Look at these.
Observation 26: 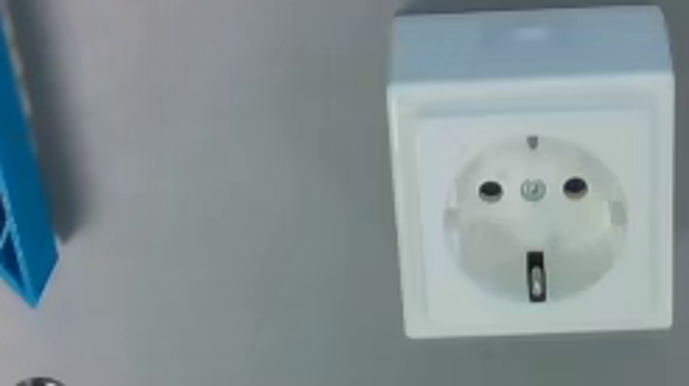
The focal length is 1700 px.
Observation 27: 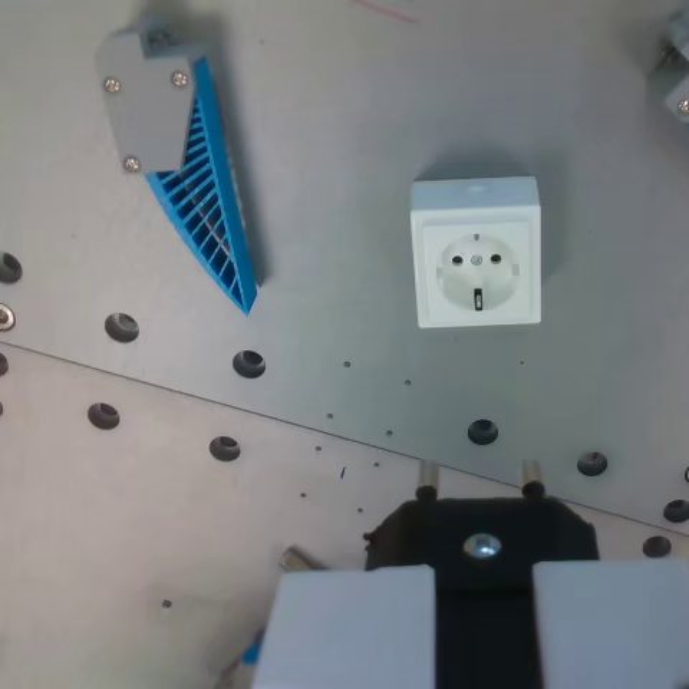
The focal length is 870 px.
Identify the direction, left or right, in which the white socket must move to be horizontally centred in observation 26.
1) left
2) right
1

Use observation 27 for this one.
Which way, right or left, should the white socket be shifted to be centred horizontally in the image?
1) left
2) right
1

